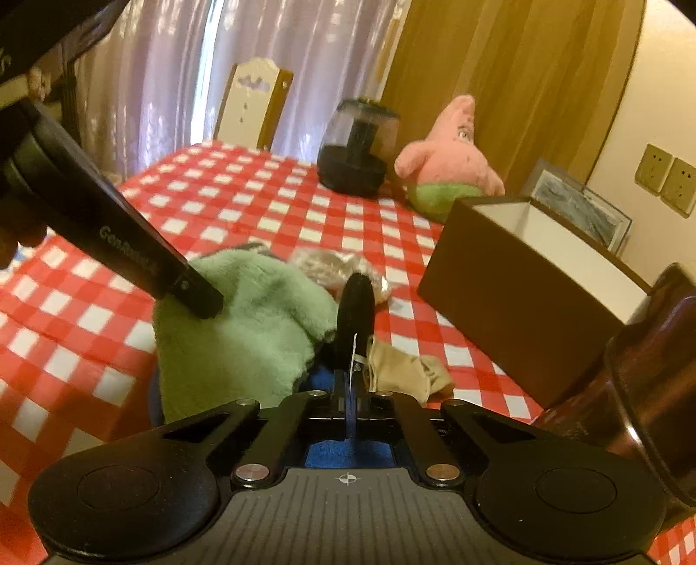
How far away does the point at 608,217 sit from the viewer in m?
0.430

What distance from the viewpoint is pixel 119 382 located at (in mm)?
182

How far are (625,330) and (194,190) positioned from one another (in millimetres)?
497

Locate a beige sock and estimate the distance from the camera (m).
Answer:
(405, 370), 0.228 m

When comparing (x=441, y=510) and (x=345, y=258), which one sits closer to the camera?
(x=441, y=510)

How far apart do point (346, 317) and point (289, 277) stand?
0.043 metres

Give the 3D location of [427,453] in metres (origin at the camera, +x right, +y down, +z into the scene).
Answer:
(0.017, 0.032, 0.062)

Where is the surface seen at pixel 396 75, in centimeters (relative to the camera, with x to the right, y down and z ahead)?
(9.2, -41.7, 49.4)

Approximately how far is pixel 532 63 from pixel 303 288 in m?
0.642

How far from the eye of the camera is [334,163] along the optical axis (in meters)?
0.491

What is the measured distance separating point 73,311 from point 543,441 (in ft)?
1.041

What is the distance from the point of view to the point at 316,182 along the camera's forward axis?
1.764 ft

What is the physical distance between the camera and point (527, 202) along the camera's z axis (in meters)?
0.421

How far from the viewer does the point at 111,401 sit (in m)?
0.169

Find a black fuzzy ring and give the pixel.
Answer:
(355, 313)

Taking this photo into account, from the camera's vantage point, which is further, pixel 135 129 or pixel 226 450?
pixel 135 129

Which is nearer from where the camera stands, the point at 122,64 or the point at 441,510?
the point at 441,510

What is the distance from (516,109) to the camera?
497mm

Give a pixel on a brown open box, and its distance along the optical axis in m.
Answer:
(535, 283), 0.241 m

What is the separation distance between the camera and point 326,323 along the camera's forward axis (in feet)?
0.657
